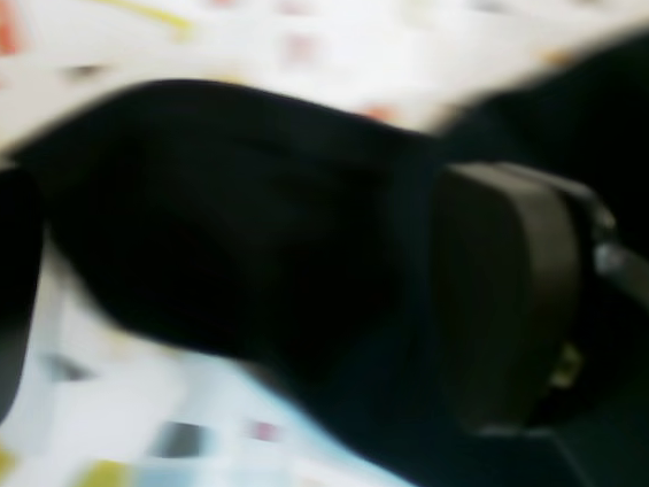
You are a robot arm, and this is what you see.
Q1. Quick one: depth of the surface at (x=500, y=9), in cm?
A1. about 19.2 cm

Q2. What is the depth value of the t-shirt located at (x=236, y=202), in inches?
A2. about 5.7 in

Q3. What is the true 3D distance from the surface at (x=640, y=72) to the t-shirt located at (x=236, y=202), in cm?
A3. about 14.1 cm

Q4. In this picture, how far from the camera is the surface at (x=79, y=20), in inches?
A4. about 5.4 in

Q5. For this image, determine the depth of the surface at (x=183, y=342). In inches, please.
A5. about 5.5 in

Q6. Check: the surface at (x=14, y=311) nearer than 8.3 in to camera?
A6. yes

